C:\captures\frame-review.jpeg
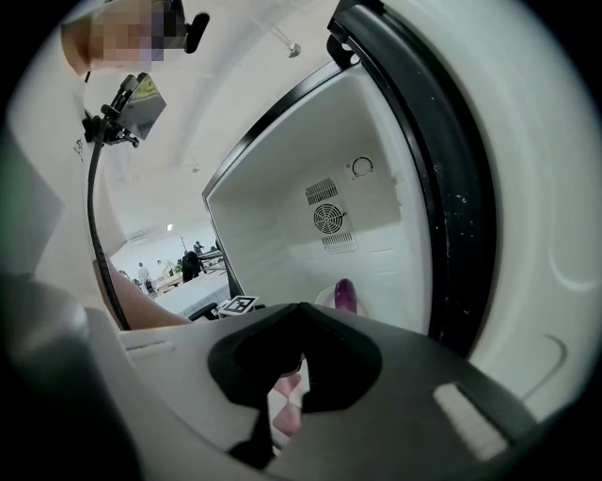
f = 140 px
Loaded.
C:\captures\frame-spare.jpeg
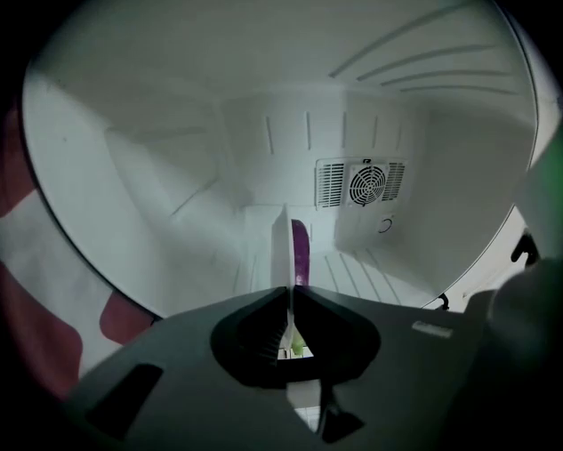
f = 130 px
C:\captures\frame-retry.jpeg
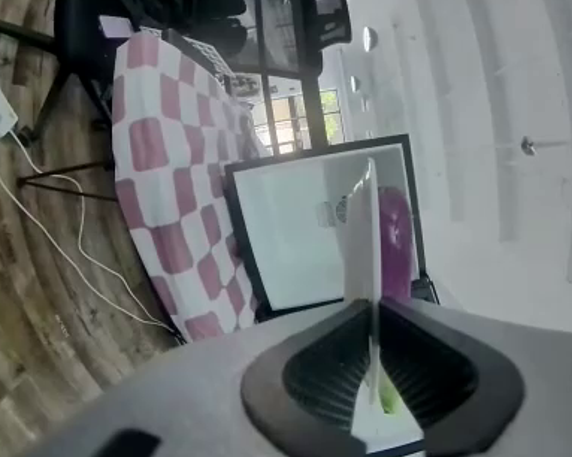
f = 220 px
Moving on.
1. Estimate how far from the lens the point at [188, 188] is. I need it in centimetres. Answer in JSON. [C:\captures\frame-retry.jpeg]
{"value_cm": 47.7}
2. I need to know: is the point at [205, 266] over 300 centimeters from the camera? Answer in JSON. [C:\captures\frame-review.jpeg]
{"value": false}
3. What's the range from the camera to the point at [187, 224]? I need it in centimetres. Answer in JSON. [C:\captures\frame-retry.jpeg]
{"value_cm": 45.9}
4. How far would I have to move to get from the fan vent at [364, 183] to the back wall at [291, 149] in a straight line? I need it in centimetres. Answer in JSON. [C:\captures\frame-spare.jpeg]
{"value_cm": 15.4}
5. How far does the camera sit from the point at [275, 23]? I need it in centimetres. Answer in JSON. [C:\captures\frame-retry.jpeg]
{"value_cm": 69.8}
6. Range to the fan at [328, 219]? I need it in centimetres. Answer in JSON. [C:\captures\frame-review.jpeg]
{"value_cm": 36.8}
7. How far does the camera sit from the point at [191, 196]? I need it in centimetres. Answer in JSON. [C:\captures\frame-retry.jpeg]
{"value_cm": 48.6}
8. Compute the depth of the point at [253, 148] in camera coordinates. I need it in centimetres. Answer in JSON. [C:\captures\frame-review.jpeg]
{"value_cm": 19.0}
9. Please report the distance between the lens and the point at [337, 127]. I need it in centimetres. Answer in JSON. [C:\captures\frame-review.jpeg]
{"value_cm": 18.2}
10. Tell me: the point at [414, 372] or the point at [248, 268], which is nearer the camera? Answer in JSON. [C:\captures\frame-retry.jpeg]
{"value": "point at [414, 372]"}
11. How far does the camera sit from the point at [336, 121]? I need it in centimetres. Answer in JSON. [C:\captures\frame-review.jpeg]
{"value_cm": 16.8}
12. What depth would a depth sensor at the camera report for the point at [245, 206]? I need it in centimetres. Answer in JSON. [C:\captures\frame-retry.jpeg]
{"value_cm": 62.5}
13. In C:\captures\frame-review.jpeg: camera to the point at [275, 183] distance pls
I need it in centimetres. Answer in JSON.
{"value_cm": 35.2}
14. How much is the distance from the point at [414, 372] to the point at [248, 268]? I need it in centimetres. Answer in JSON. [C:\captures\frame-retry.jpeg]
{"value_cm": 61.2}
